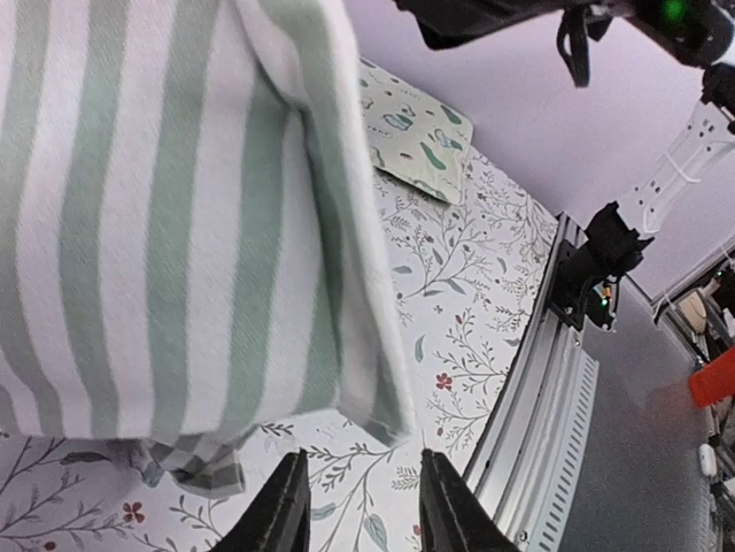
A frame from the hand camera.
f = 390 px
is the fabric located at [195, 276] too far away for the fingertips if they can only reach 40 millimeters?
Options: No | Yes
Yes
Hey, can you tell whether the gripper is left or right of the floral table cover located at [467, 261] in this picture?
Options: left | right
left
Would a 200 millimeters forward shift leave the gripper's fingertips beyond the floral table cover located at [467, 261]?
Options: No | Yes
No
